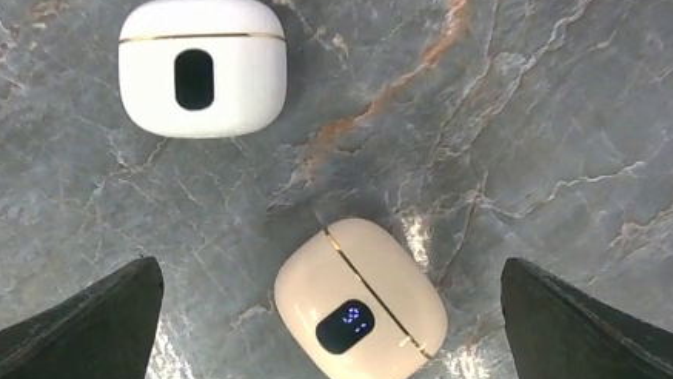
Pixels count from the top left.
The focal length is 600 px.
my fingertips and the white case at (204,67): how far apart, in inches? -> 3.1
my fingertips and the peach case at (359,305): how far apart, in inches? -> 1.5
